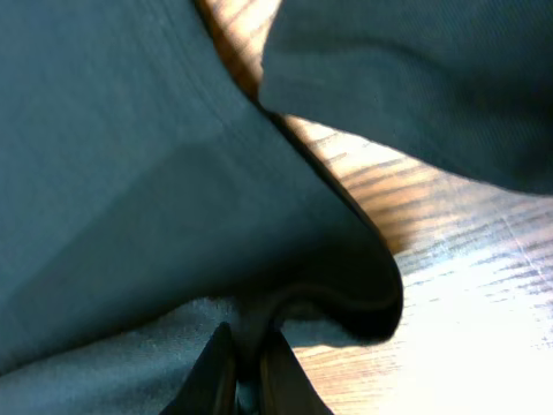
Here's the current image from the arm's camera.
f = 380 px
<question>In this image, is the spot at pixel (38, 283) over 0.81 metres away from the camera?</question>
<answer>No</answer>
<question>between the spot at pixel (217, 82) and the spot at pixel (76, 155) which is further from camera
Tell me briefly.</question>
<answer>The spot at pixel (76, 155) is the farther one.</answer>
<question>how much further back is the spot at pixel (209, 234) compared to the spot at pixel (543, 268)
Tell me briefly.</question>
<answer>The spot at pixel (209, 234) is farther by 0.068 metres.</answer>
<question>What distance separates the spot at pixel (455, 62) from the camera? Tell me briefly.</question>
<answer>It's about 0.120 metres away.</answer>
<question>I'd like the distance from the camera to the spot at pixel (355, 140). Tell me briefly.</question>
<answer>0.150 metres from the camera.</answer>
<question>Tell me the distance between the spot at pixel (543, 268) and the spot at pixel (76, 155). Tell me briefly.</question>
<answer>Best guess: 0.252 metres.</answer>
